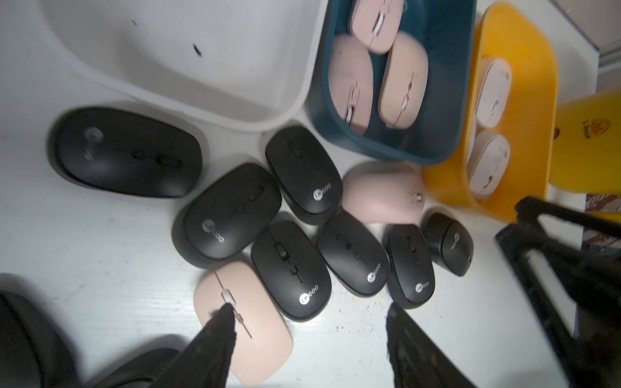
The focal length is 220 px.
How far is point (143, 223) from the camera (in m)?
0.182
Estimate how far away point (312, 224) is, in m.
0.225
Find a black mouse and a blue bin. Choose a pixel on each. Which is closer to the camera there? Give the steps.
Black mouse: at (115, 150), depth ≈ 15.3 cm
Blue bin: at (438, 22), depth ≈ 27.4 cm
Depths: 15.3 < 27.4
Answer: black mouse
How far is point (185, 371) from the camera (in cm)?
6.2
